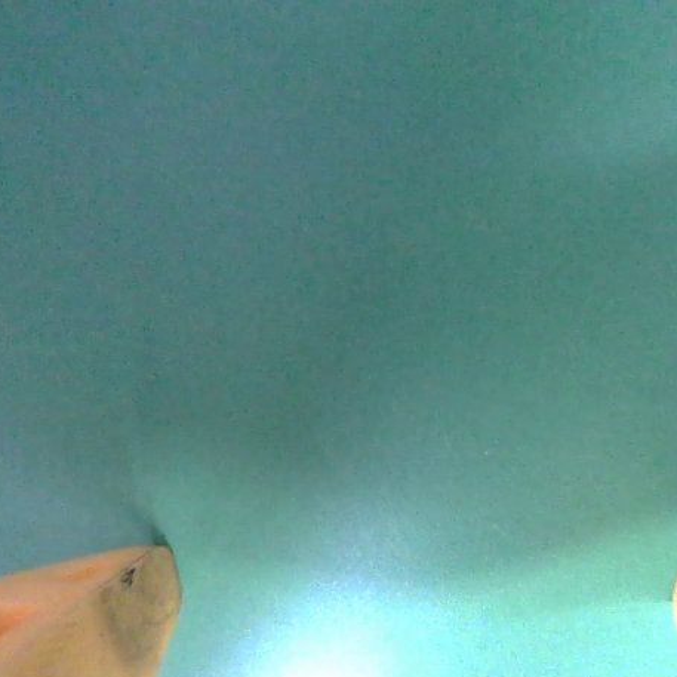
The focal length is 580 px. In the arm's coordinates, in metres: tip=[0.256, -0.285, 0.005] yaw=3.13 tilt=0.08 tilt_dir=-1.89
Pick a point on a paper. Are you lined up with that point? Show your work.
Paper: pixel (417, 297)
Spot straight below the gripper: (423, 537)
Gap right in the image: about -0.001 m
Gap up in the image: about 0.044 m
Image right, in the arm's axes = (cos(yaw), sin(yaw)) = (cos(3.13), sin(3.13)) = (-1.000, 0.012)
Image up, in the arm's axes = (-sin(yaw), cos(yaw)) = (-0.012, -1.000)
Move = gap right * image right + gap up * image up = -0.001 * (-1.000, 0.012) + 0.044 * (-0.012, -1.000) = (0.000, -0.044) m
New position = tip + move = (0.256, -0.285) + (0.000, -0.044) = (0.256, -0.329) m
Length of the move = sqrt(0.000^2 + (-0.044)^2) = 0.044 m
Lined up (within 0.02 m)? 0.044 >= 0.02, so no
